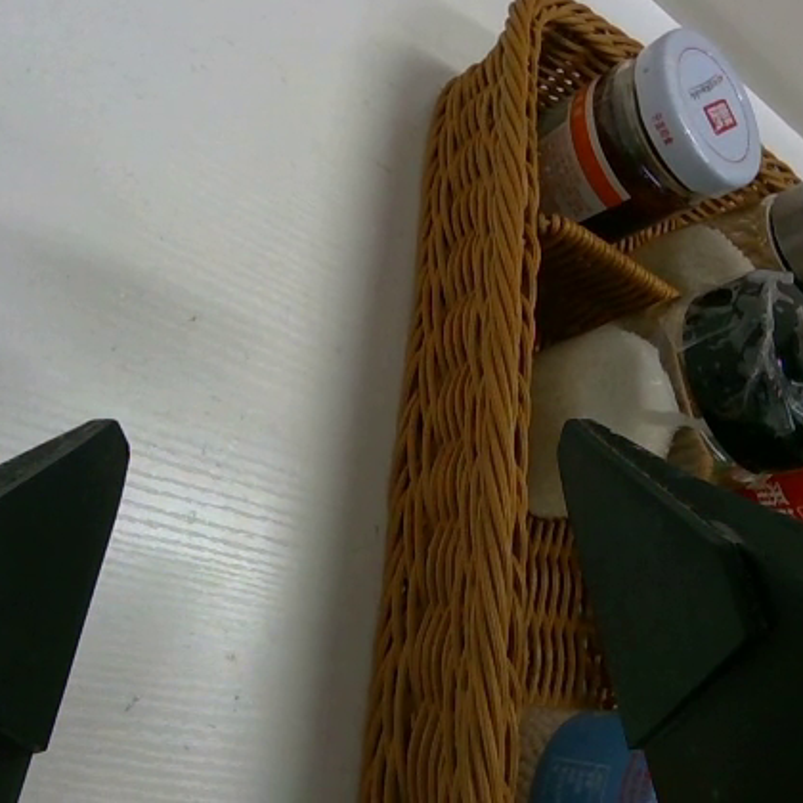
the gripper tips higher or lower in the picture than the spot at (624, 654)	Higher
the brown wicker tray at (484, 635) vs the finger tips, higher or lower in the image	Lower
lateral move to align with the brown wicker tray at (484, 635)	Right: 36 mm
